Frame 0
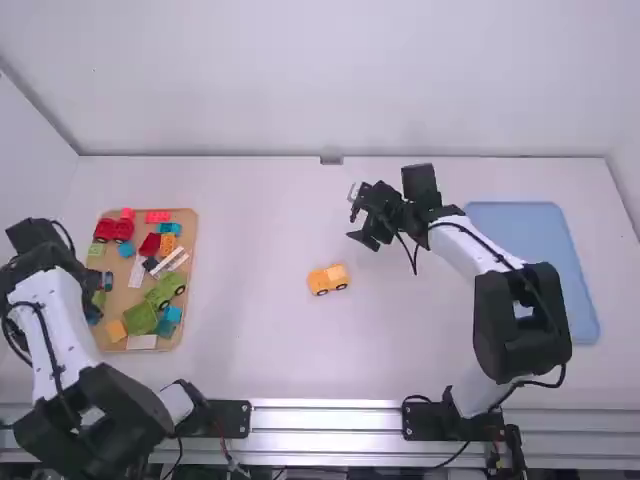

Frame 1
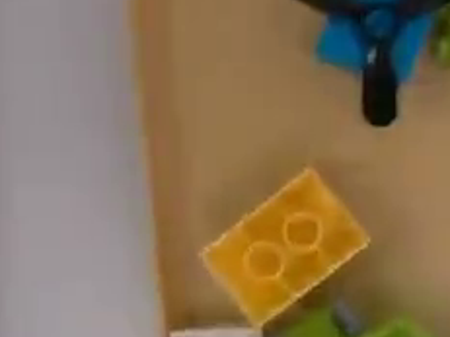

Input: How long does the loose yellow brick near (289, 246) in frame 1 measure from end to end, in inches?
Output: Looks like 2.0 in.
